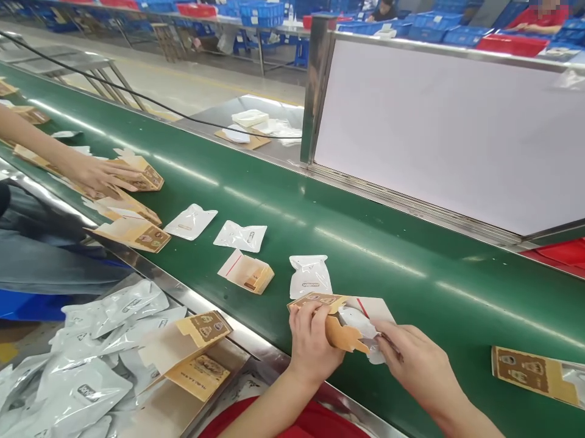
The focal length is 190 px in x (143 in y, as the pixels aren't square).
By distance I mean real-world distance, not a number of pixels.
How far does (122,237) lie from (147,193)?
0.37 meters

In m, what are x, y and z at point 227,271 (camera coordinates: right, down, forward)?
(-0.131, 0.141, 0.389)

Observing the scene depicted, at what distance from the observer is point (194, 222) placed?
1.966ft

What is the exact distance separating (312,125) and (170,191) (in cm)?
60.3

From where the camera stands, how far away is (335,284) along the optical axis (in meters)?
0.51

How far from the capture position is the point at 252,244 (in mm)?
543

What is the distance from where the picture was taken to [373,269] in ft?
1.78

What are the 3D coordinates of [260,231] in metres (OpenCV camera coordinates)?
(-0.093, 0.050, 0.557)

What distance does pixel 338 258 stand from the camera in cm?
55.9

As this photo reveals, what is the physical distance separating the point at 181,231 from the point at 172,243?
5.1 centimetres

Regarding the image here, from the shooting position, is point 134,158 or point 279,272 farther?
point 134,158

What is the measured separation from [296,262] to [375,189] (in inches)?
18.02

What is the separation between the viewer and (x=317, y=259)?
0.50 metres

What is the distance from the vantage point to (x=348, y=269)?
539 mm

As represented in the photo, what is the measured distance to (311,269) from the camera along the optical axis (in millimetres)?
487

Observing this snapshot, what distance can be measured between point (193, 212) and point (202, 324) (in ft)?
1.34

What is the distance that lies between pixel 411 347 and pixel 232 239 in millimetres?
474

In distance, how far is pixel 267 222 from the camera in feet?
2.15

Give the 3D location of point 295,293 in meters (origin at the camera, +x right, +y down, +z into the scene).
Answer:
(0.008, 0.242, 0.462)
